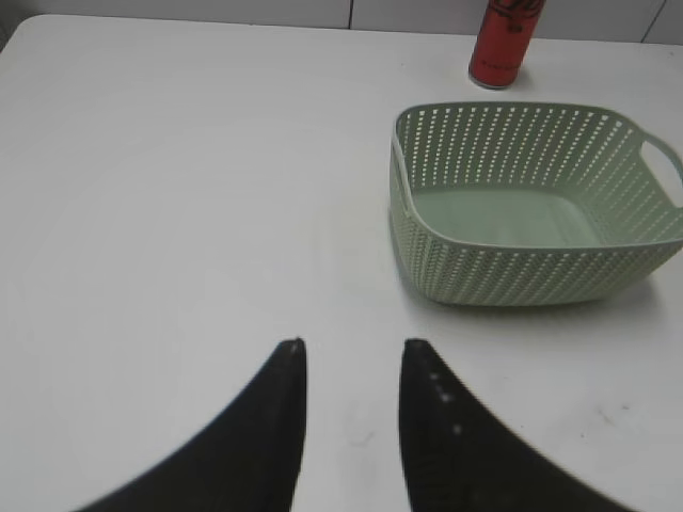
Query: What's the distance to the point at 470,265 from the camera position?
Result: 34.0 centimeters
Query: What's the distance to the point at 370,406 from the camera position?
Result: 35.3 centimeters
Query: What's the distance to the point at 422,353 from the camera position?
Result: 10.7 centimeters
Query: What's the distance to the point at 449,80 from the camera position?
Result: 62.1 centimeters
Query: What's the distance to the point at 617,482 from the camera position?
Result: 33.1 centimeters
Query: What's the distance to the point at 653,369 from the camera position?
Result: 38.5 centimeters
